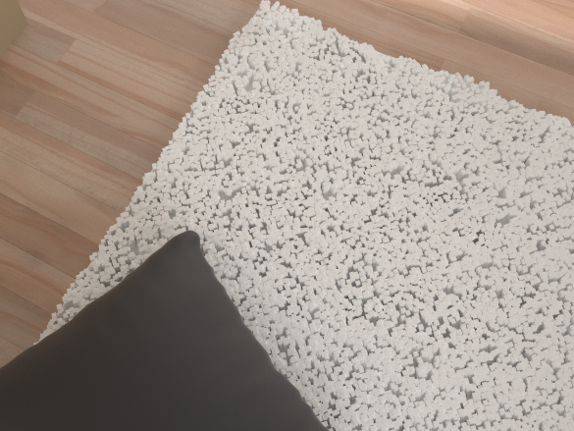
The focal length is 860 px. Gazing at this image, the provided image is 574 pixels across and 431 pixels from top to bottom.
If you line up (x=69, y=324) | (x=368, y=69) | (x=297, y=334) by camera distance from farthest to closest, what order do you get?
1. (x=368, y=69)
2. (x=297, y=334)
3. (x=69, y=324)

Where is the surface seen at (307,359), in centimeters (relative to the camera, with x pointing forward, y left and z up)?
(171, -4, -27)

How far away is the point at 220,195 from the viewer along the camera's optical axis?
189cm

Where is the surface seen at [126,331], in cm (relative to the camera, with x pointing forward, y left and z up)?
(155, 28, -20)

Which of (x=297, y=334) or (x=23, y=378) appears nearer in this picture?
(x=23, y=378)

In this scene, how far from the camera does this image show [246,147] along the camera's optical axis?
1900 mm

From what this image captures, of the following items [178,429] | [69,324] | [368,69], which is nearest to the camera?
[178,429]

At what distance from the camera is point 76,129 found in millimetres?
1970

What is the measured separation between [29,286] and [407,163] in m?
0.84

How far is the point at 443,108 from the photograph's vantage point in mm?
1933

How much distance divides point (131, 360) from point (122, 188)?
1.63 ft

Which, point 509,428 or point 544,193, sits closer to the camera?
point 509,428

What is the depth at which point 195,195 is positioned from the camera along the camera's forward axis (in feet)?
6.08

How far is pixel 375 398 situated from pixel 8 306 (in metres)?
0.76

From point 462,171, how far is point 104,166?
785mm

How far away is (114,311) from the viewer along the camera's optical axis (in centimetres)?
158

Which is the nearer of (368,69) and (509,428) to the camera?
(509,428)

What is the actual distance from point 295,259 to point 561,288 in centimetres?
52

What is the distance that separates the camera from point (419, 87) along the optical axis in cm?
195

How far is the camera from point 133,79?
6.64 feet

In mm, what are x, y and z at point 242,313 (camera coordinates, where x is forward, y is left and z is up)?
(1749, 88, -190)

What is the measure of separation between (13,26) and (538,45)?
1267 mm

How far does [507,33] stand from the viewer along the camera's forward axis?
2.05 m
